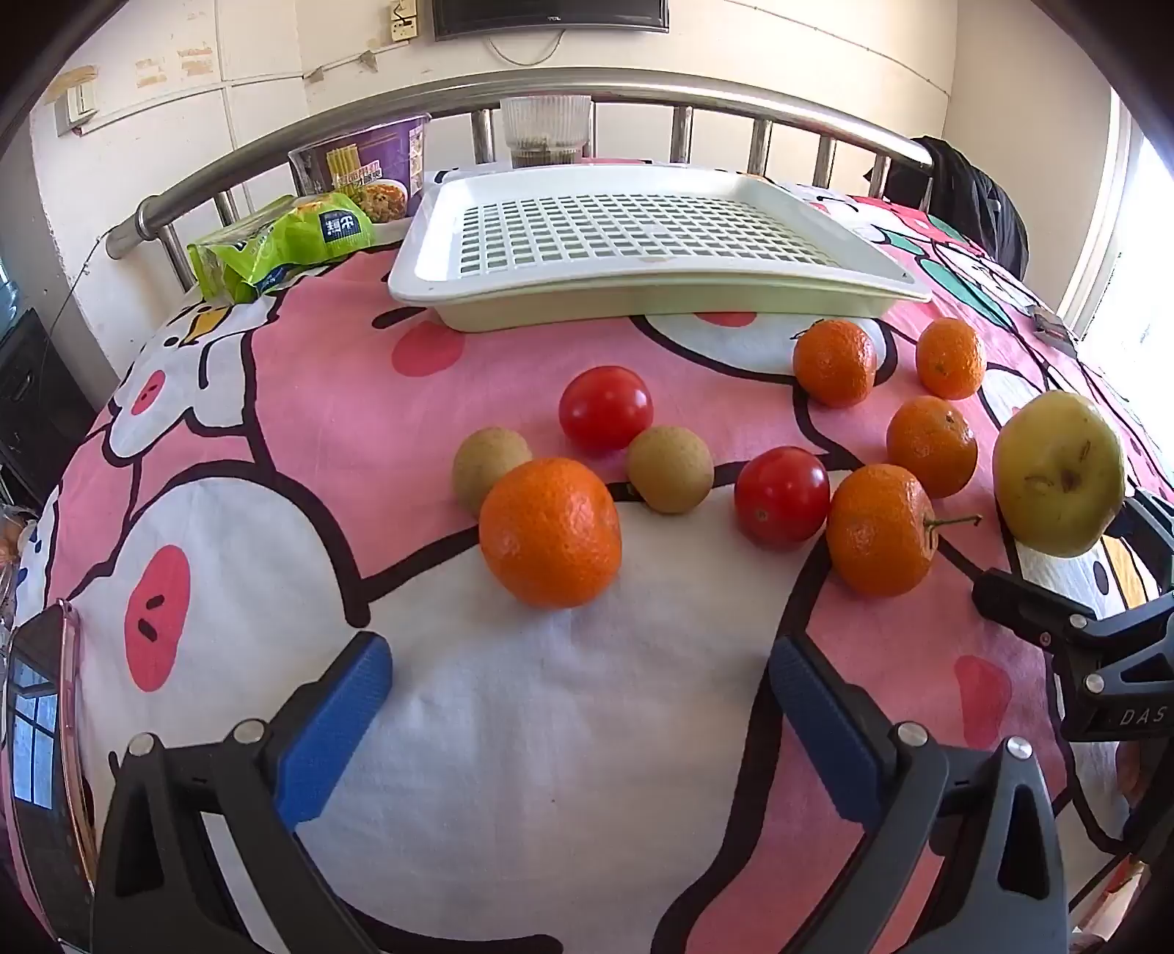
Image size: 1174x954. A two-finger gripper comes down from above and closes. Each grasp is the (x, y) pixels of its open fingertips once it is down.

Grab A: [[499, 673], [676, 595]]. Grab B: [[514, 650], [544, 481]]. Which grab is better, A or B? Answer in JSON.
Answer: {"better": "B", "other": "slips"}

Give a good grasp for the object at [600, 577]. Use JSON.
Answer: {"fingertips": [[452, 569], [659, 550]]}

